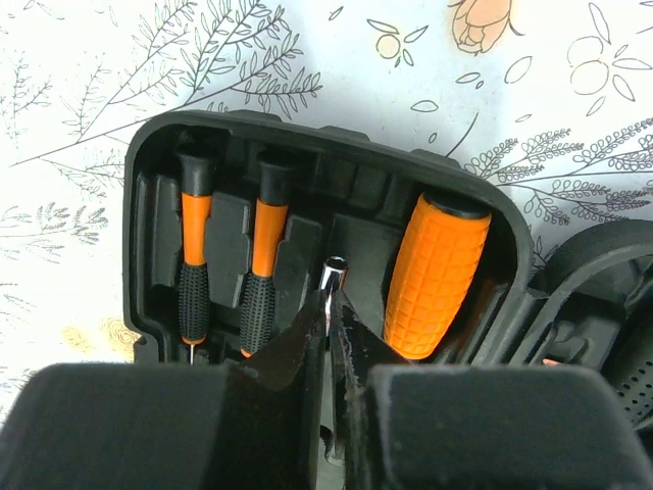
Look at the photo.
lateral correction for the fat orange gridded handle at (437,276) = right
